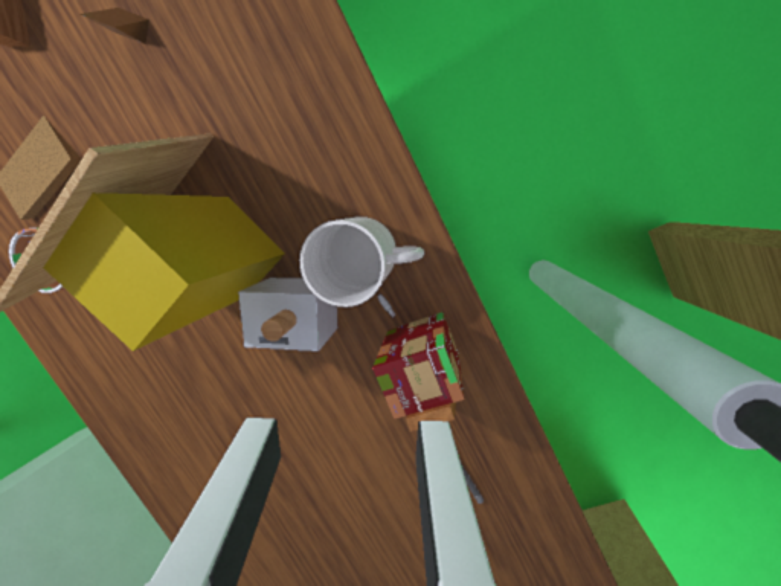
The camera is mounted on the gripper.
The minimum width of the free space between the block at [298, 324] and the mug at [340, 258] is 0.3 inches.
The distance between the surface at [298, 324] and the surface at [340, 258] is 4.0 inches.
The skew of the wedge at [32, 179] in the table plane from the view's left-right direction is 38°.
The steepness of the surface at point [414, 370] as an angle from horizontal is 0°.
